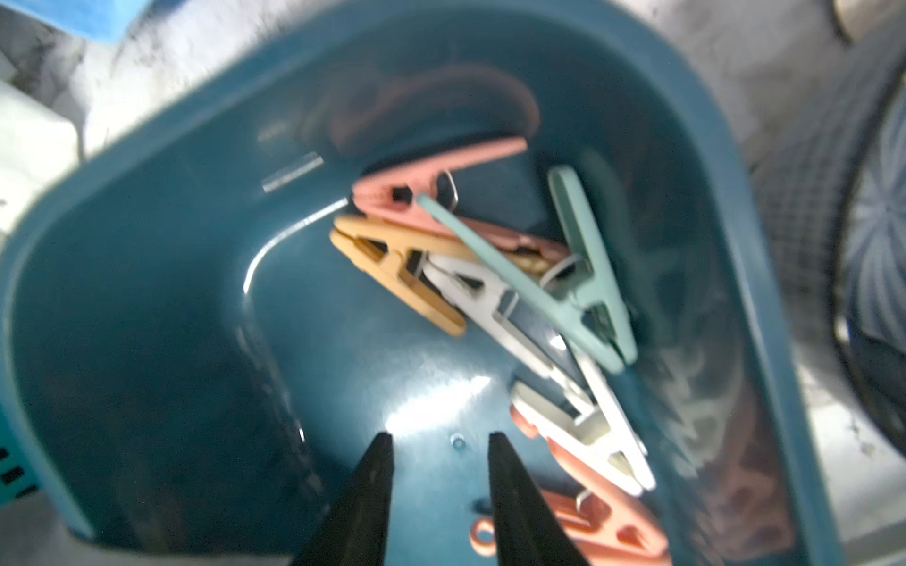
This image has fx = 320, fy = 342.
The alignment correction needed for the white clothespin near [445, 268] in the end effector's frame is 0.000 meters right and 0.040 meters up.
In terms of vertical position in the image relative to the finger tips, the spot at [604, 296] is further up.
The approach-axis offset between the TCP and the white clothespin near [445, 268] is 0.038 meters.
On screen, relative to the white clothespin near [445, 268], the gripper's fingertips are lower.
